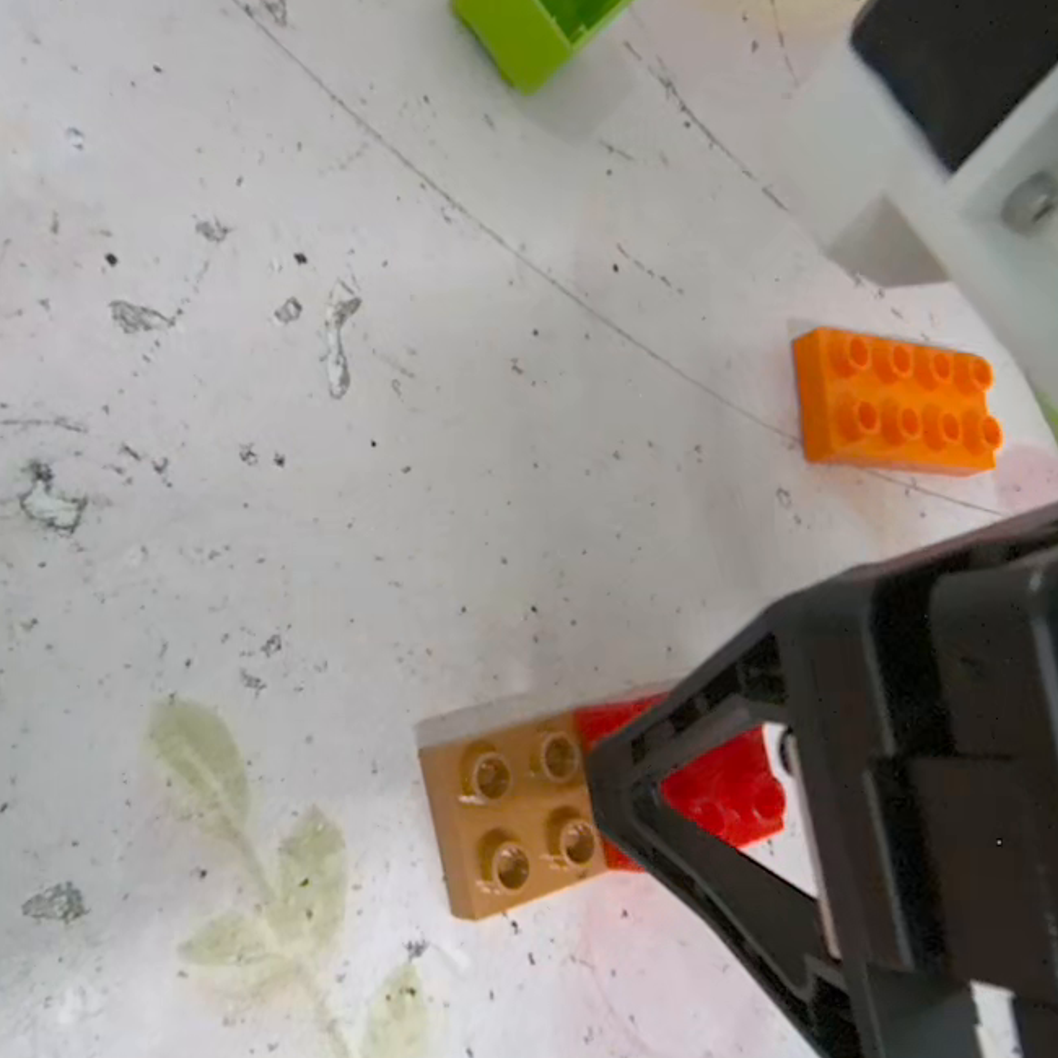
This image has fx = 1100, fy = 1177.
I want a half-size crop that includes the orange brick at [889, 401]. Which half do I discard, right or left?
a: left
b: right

a

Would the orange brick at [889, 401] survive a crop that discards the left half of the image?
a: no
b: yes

b

